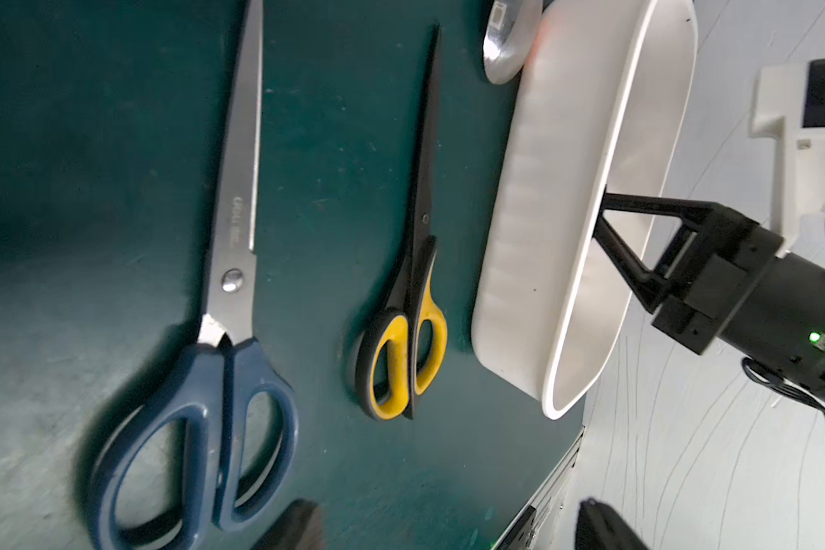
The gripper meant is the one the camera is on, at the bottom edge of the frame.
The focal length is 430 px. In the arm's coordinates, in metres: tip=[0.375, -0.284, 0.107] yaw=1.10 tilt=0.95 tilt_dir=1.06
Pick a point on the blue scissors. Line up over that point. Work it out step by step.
Blue scissors: at (218, 375)
Going straight down, the gripper lands at: (241, 378)
Error right in the picture: about -0.007 m
Error up in the picture: about 0.004 m
Picture right, in the arm's axes = (cos(yaw), sin(yaw)) = (cos(1.10), sin(1.10)) = (0.454, 0.891)
Picture up, in the arm's axes = (-sin(yaw), cos(yaw)) = (-0.891, 0.454)
Move = error right * picture right + error up * picture up = -0.007 * (0.454, 0.891) + 0.004 * (-0.891, 0.454) = (-0.007, -0.004) m
New position = tip + move = (0.375, -0.284) + (-0.007, -0.004) = (0.368, -0.288) m
Length of the move = sqrt((-0.007)^2 + (-0.004)^2) = 0.008 m
Lined up before the move (within 0.02 m)? 0.008 < 0.02, so yes
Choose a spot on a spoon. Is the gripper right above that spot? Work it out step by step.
Spoon: at (514, 19)
Going straight down, the gripper lands at: (241, 378)
Error right in the picture: about 0.161 m
Error up in the picture: about 0.098 m
Picture right, in the arm's axes = (cos(yaw), sin(yaw)) = (cos(1.10), sin(1.10)) = (0.454, 0.891)
Picture up, in the arm's axes = (-sin(yaw), cos(yaw)) = (-0.891, 0.454)
Move = error right * picture right + error up * picture up = 0.161 * (0.454, 0.891) + 0.098 * (-0.891, 0.454) = (-0.014, 0.188) m
New position = tip + move = (0.375, -0.284) + (-0.014, 0.188) = (0.361, -0.096) m
Length of the move = sqrt((-0.014)^2 + 0.188^2) = 0.189 m
Lined up (within 0.02 m)? 0.189 >= 0.02, so no
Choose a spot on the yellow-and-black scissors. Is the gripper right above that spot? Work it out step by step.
Yellow-and-black scissors: at (391, 333)
Going straight down, the gripper lands at: (241, 378)
Error right in the picture: about 0.069 m
Error up in the picture: about -0.022 m (measured parallel to the ground, though from here the point appears above the landing spot)
Picture right, in the arm's axes = (cos(yaw), sin(yaw)) = (cos(1.10), sin(1.10)) = (0.454, 0.891)
Picture up, in the arm's axes = (-sin(yaw), cos(yaw)) = (-0.891, 0.454)
Move = error right * picture right + error up * picture up = 0.069 * (0.454, 0.891) + (-0.022) * (-0.891, 0.454) = (0.051, 0.051) m
New position = tip + move = (0.375, -0.284) + (0.051, 0.051) = (0.426, -0.233) m
Length of the move = sqrt(0.051^2 + 0.051^2) = 0.072 m
Lined up (within 0.02 m)? 0.072 >= 0.02, so no
